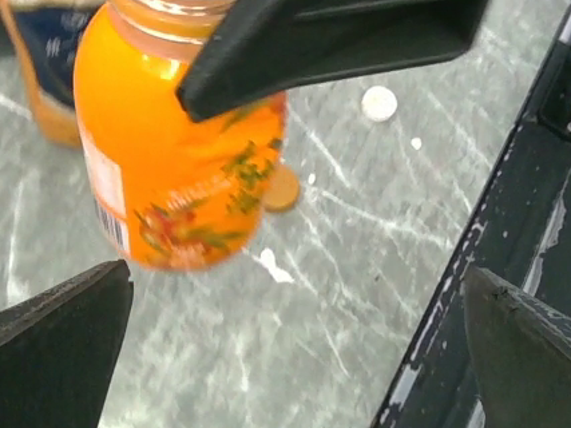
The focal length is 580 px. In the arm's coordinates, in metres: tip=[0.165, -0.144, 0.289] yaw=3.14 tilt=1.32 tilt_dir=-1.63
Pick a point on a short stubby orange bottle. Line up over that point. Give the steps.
Short stubby orange bottle: at (181, 173)
Where the gripper would land: (220, 398)
Error right in the picture ≈ -0.032 m
Error up in the picture ≈ 0.032 m
Picture right, in the arm's axes = (cos(yaw), sin(yaw)) = (cos(3.14), sin(3.14)) = (-1.000, 0.002)
Picture up, in the arm's axes = (-sin(yaw), cos(yaw)) = (-0.002, -1.000)
Move = error right · picture right + error up · picture up = -0.032 · (-1.000, 0.002) + 0.032 · (-0.002, -1.000) = (0.032, -0.032) m
Goal = tip + move = (0.165, -0.144) + (0.032, -0.032) = (0.197, -0.176) m
Distance to move = √(0.032² + (-0.032)²) = 0.045 m
Lined up before the move (within 0.02 m)? 0.045 ≥ 0.02, so no
